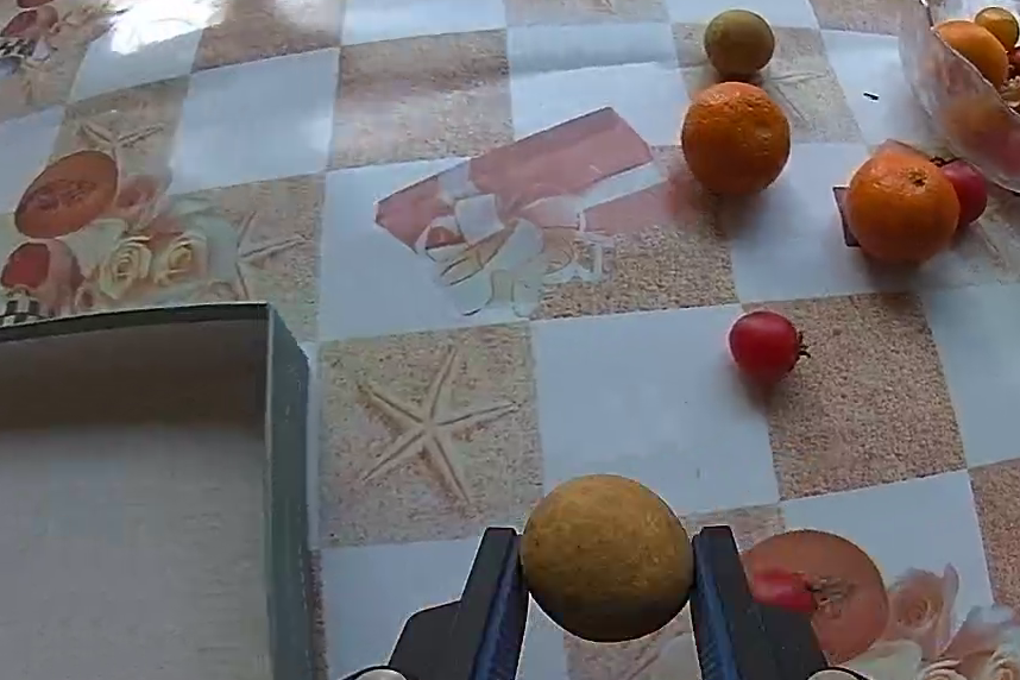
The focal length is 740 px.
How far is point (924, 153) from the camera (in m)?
0.263
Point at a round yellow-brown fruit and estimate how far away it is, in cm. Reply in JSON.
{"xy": [605, 559], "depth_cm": 10.6}
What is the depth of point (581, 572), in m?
0.106
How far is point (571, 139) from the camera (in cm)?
24.9
